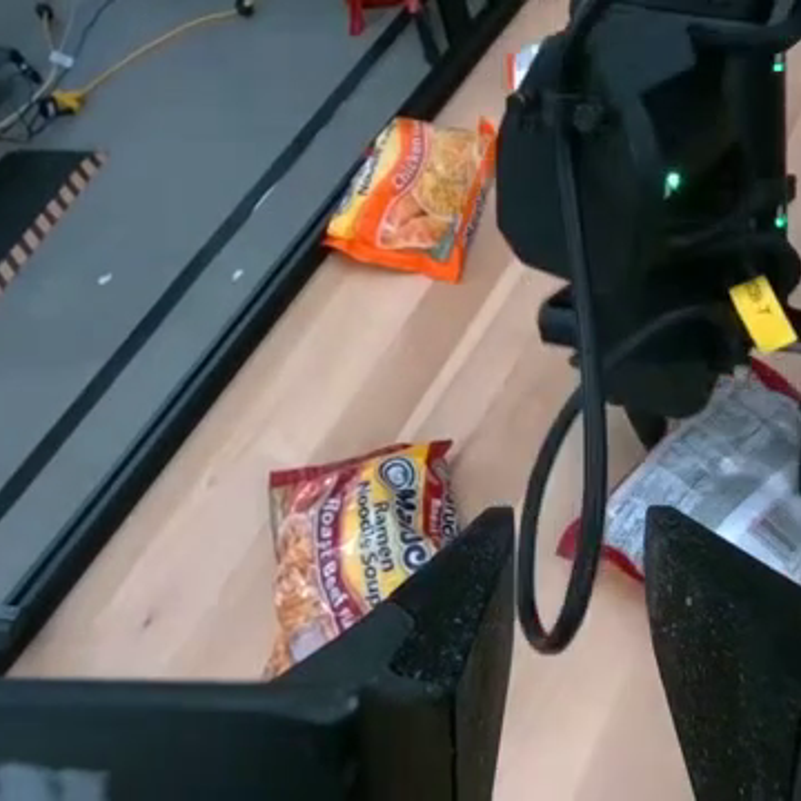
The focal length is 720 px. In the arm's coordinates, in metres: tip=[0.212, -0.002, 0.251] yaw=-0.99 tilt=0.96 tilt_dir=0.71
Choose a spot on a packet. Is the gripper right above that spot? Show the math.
Packet: at (410, 208)
Going straight down, the gripper lands at: (639, 774)
Gap right in the image ~ -0.124 m
Gap up in the image ~ 0.363 m
Image right, in the arm's axes = (cos(yaw), sin(yaw)) = (cos(-0.99), sin(-0.99)) = (0.549, -0.836)
Image up, in the arm's axes = (-sin(yaw), cos(yaw)) = (0.836, 0.549)
Move = gap right * image right + gap up * image up = -0.124 * (0.549, -0.836) + 0.363 * (0.836, 0.549) = (0.235, 0.303) m
Target = tip + move = (0.212, -0.002) + (0.235, 0.303) = (0.447, 0.301) m
Distance to move = sqrt(0.235**2 + 0.303**2) = 0.383 m
Lined up (within 0.02 m)? 0.383 >= 0.02, so no
